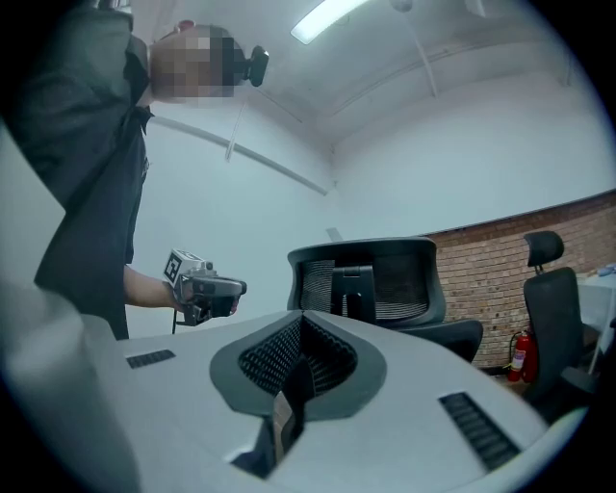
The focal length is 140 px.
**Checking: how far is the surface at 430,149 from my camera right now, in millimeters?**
About 1154 mm.

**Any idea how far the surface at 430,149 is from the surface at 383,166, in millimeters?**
About 593 mm.

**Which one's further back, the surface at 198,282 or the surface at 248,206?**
The surface at 248,206.

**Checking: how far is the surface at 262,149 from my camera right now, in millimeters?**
About 1316 mm.

